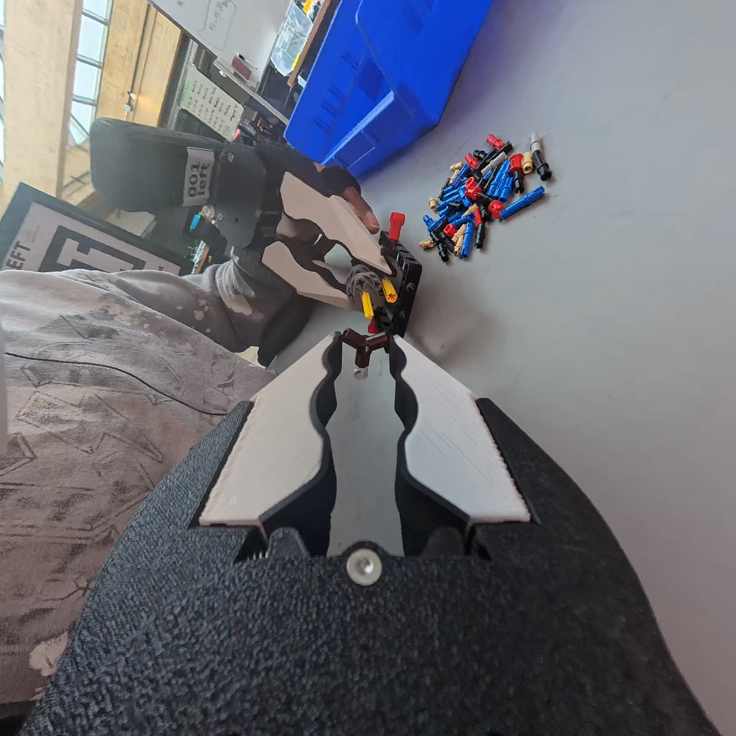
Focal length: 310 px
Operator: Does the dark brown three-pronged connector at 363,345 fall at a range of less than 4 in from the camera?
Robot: no
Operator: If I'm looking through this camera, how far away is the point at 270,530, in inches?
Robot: 2.5 in
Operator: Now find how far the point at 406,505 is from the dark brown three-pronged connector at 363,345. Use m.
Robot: 0.085 m
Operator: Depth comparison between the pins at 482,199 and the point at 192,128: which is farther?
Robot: the point at 192,128
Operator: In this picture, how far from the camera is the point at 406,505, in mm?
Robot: 75 mm
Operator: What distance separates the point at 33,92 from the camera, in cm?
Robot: 360.6 cm
